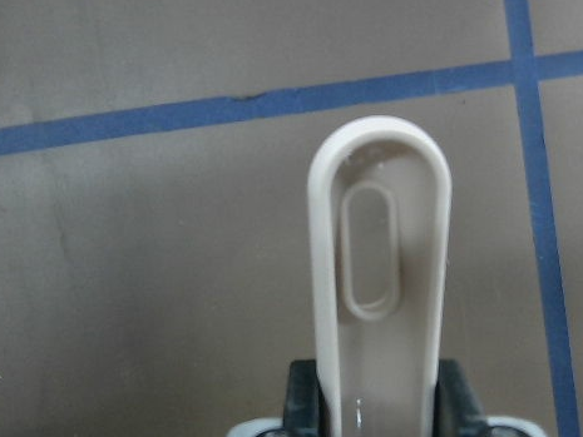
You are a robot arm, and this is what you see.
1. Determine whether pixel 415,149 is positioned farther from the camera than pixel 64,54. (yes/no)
no
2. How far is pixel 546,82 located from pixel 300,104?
~100 mm
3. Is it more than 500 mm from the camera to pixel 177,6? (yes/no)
no
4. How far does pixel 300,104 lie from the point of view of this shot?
About 231 mm from the camera.
